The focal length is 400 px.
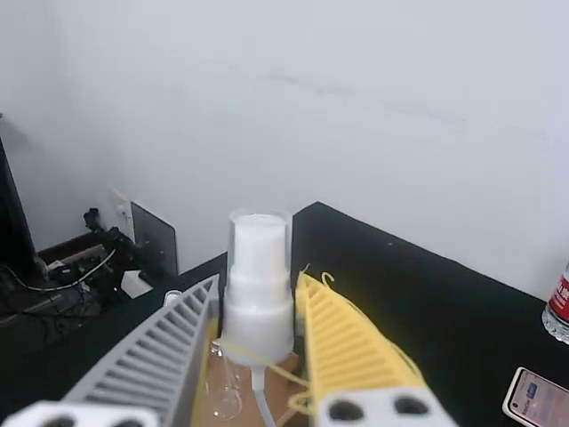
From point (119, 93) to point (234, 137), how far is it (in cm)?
56.5

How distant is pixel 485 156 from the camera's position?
612mm

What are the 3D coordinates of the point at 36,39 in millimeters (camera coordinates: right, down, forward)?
(-917, -650, 1568)

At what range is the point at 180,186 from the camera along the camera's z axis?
130.8 cm

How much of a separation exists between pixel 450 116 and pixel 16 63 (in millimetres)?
1640

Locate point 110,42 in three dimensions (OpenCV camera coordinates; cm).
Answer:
(-50.0, -50.9, 125.3)

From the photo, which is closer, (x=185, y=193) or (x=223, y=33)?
(x=223, y=33)

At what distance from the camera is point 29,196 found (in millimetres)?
1826

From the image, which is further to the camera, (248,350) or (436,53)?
(436,53)

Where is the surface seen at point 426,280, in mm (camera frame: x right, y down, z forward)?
(253, 120, 668)

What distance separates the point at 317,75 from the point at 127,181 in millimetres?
1071

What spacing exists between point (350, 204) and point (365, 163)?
0.104m

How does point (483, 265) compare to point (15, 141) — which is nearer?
point (483, 265)

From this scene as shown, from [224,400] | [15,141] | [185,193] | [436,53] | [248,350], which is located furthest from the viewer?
[15,141]

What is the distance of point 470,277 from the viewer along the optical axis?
67.6cm

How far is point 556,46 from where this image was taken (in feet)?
1.645

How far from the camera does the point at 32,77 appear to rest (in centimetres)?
162.2

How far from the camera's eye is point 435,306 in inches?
24.23

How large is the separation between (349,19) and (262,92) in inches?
10.51

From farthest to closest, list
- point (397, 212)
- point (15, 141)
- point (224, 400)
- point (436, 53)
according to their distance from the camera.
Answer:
point (15, 141) > point (397, 212) > point (436, 53) > point (224, 400)

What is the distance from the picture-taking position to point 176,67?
3.527 feet

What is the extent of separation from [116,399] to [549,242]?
672 millimetres

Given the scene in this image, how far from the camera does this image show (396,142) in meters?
0.708
